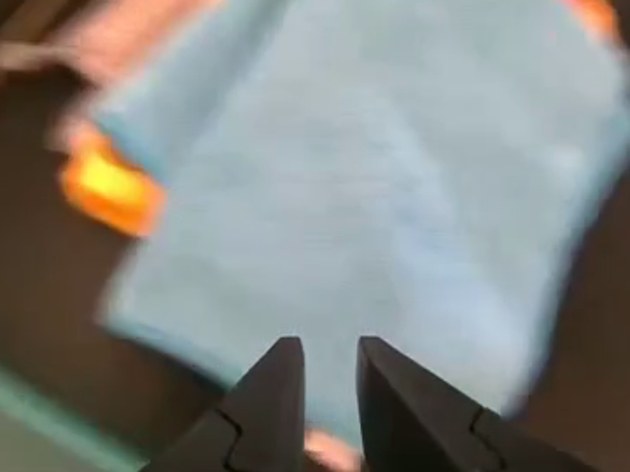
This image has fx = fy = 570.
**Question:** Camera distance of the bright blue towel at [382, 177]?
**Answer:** The depth is 20.2 centimetres.

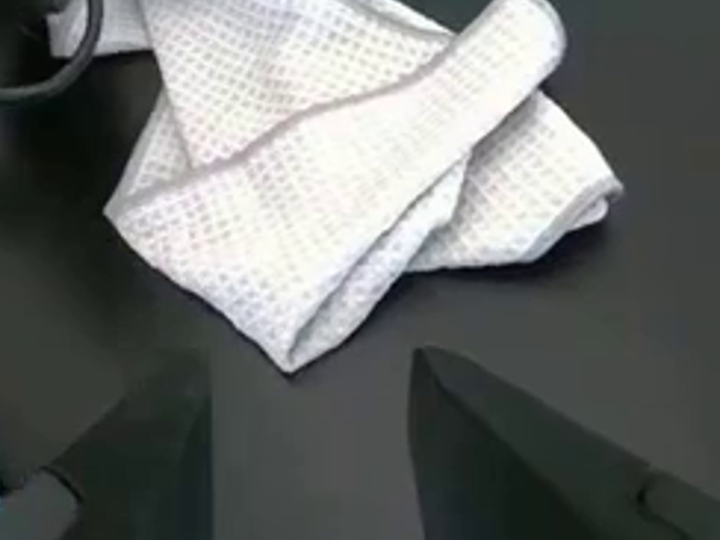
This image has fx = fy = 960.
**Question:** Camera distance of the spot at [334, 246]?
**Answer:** The depth is 40.6 centimetres.

